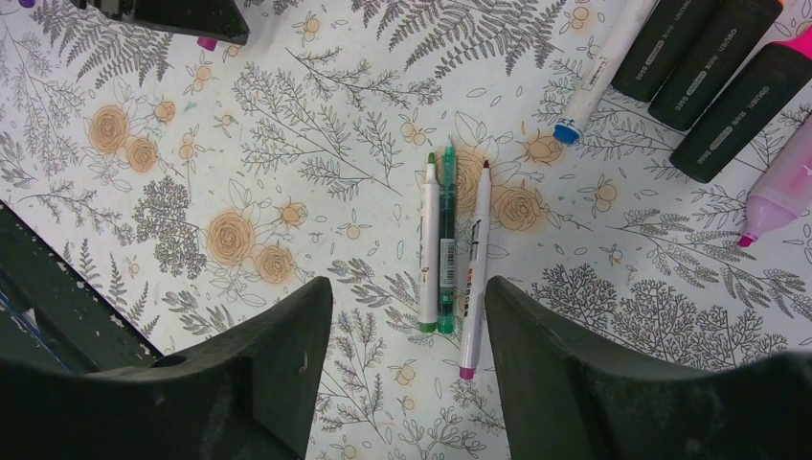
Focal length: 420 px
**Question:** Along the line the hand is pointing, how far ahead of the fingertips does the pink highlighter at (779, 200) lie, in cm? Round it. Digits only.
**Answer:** 7

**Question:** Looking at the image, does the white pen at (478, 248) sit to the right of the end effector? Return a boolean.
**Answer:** True

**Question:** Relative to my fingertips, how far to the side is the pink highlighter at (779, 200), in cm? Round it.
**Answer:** 19 to the right

